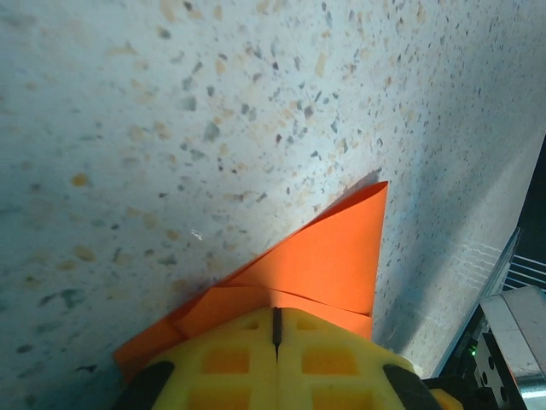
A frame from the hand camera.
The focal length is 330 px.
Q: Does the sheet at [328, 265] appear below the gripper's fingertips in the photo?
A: no
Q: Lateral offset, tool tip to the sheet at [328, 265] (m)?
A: right by 0.016 m
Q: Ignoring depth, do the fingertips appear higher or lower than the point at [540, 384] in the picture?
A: higher
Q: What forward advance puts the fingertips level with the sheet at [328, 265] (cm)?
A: 2.0 cm
